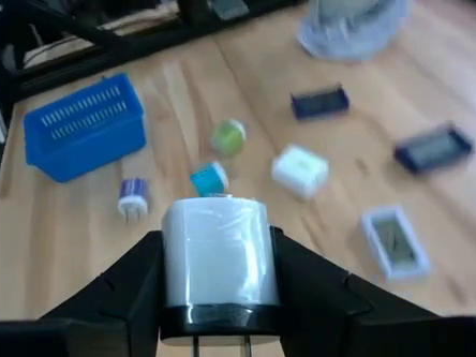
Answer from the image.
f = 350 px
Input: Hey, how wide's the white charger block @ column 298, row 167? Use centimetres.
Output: It's about 5.1 centimetres across.
